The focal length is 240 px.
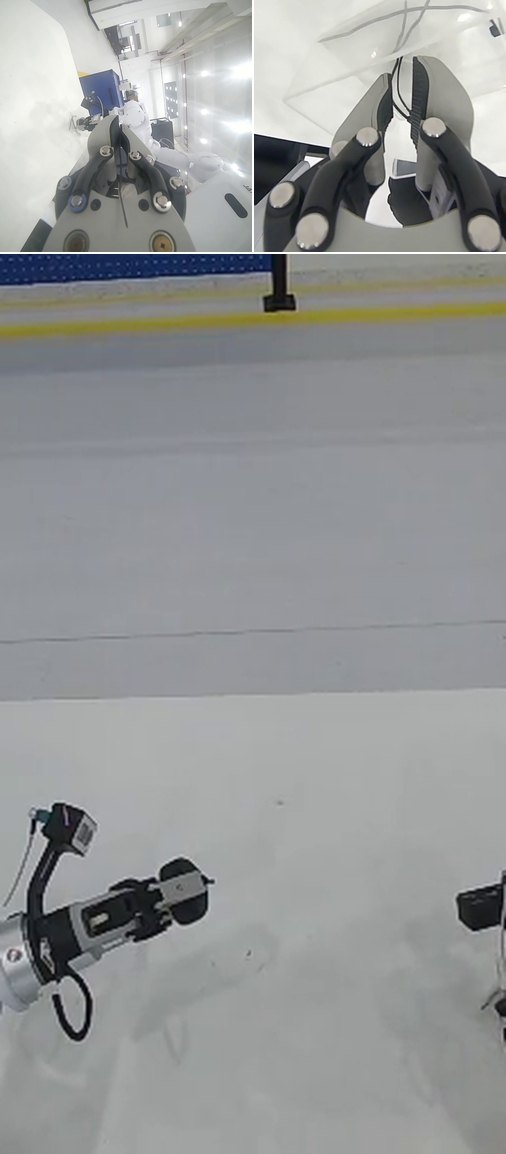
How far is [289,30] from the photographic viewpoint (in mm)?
117

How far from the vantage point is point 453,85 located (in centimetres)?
9.4

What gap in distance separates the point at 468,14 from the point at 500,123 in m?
0.10

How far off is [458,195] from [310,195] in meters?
0.04

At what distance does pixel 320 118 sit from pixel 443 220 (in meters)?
0.14

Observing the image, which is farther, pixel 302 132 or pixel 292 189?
pixel 302 132

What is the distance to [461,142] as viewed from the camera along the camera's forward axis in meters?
0.08

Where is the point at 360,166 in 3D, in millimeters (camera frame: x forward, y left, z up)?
(81, 5, -13)

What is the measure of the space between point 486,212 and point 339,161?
45 millimetres

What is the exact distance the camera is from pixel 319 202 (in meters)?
0.07

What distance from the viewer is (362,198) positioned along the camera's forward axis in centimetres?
8.7

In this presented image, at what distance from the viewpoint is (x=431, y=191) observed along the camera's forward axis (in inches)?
3.43

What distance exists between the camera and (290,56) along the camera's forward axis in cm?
13.3

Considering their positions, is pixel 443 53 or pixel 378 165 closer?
pixel 378 165

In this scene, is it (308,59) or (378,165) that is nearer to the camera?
(378,165)

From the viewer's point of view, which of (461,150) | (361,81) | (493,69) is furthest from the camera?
(361,81)

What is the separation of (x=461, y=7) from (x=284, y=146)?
2.305 feet

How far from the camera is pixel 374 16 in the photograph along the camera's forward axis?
0.10m

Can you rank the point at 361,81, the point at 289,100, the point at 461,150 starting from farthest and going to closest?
1. the point at 289,100
2. the point at 361,81
3. the point at 461,150

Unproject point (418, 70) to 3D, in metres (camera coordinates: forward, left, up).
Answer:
(0.104, -0.020, 0.025)

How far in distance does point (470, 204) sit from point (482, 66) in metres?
0.08

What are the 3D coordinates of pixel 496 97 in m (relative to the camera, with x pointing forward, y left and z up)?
(0.141, -0.075, 0.017)

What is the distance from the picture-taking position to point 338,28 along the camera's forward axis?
112mm
